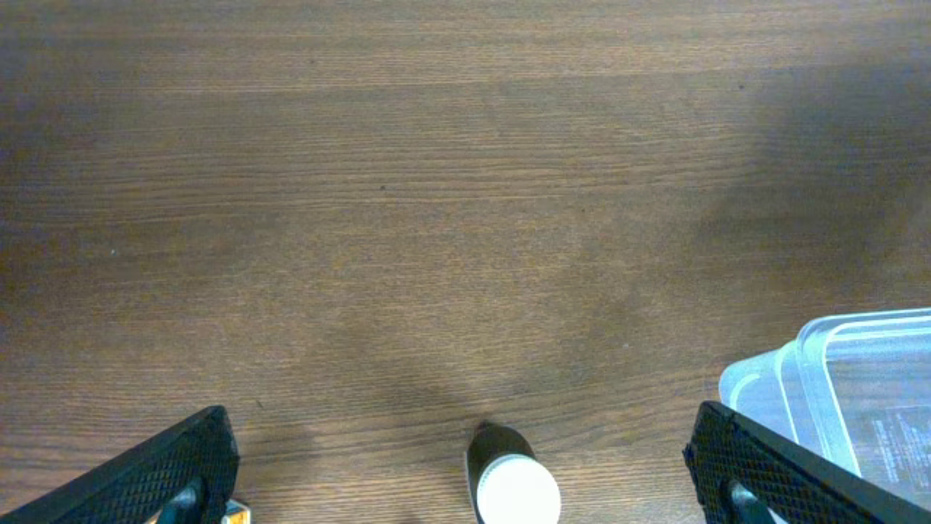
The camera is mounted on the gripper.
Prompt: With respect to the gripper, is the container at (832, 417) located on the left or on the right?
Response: Right.

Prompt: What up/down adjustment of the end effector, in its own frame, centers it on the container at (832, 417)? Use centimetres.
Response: Down by 7.8 centimetres.

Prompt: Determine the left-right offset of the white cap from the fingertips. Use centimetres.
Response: Right by 2.0 centimetres.

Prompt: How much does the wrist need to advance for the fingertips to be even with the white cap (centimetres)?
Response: 4.9 centimetres.

